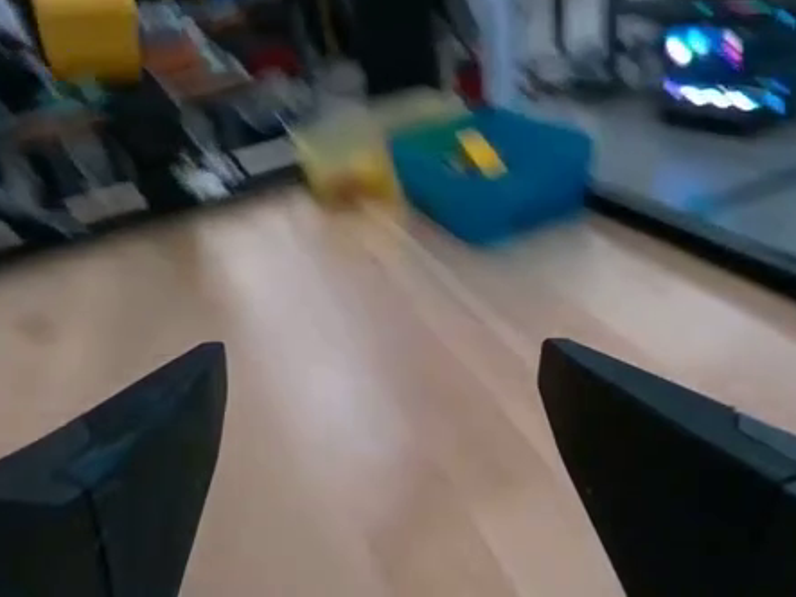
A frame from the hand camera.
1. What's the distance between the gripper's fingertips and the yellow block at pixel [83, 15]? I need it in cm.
roughly 15.3 cm
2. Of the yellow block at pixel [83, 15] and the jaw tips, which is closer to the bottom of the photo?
the jaw tips
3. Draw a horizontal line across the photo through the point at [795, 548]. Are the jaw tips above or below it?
above
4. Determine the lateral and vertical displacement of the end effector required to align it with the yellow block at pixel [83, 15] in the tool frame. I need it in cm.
8.7 cm left and 6.8 cm up
